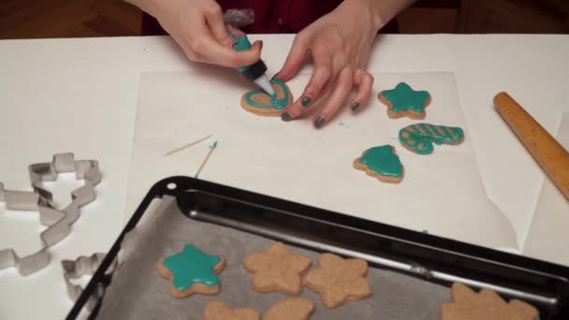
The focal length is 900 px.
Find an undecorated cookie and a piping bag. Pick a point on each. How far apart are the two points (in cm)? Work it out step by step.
Undecorated cookie: at (277, 269), depth ≈ 86.8 cm
Piping bag: at (253, 68), depth ≈ 108.3 cm
Gap across the image ≈ 21.7 cm
Depth gap = 108.3 - 86.8 = 21.5 cm
Straight-line distance = √(gap across the image² + depth gap²) = √(21.7² + 21.5²) = 30.5 cm
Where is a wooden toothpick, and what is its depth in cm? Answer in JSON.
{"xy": [188, 145], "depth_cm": 103.6}
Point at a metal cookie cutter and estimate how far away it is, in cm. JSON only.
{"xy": [83, 270], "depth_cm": 87.8}
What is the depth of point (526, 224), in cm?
94.9
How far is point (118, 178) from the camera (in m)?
0.985
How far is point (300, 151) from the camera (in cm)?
103.2
